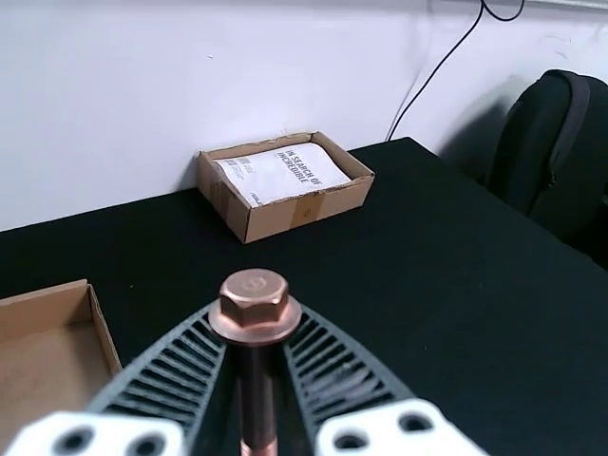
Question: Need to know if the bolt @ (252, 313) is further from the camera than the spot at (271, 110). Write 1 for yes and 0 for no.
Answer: 0

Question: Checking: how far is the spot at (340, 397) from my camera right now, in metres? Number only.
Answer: 0.085

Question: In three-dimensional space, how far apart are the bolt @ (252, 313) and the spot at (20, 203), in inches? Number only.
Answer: 18.2

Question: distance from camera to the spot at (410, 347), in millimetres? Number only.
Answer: 438

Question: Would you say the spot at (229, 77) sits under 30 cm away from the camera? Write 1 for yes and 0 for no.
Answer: 0

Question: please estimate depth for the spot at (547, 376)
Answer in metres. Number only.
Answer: 0.440

